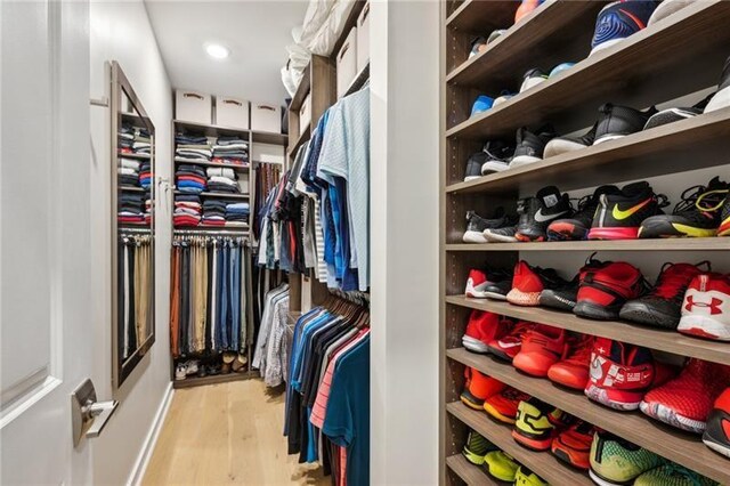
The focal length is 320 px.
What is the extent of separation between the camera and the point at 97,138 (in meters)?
1.22

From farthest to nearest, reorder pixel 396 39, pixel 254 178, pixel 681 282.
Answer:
1. pixel 254 178
2. pixel 396 39
3. pixel 681 282

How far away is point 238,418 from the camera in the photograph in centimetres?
234

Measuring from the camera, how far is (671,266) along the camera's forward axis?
0.73m

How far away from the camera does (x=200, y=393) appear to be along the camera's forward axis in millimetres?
2766

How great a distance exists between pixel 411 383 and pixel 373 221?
0.55m

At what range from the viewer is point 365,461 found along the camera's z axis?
120cm

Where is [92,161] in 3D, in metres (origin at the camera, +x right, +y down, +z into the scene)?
(-0.99, -0.30, 1.17)

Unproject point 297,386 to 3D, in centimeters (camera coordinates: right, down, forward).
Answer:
(-31, 66, 147)

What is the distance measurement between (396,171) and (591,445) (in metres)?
0.87

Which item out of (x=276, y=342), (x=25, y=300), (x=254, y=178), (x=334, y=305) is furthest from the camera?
(x=254, y=178)

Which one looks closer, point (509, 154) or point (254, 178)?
point (509, 154)

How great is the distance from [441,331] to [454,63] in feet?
3.05

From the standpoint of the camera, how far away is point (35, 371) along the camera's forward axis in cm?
43

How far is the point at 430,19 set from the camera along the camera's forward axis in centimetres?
110

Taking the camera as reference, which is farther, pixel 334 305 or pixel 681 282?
pixel 334 305

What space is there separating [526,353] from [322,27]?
1.73 meters

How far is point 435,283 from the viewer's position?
110 centimetres

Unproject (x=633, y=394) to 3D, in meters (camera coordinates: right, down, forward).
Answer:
(0.58, 0.33, 0.69)

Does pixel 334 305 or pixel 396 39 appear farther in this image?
pixel 334 305

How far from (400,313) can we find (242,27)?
216 cm

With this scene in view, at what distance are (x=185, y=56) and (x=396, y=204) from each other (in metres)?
2.41

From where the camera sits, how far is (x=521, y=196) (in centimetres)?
120
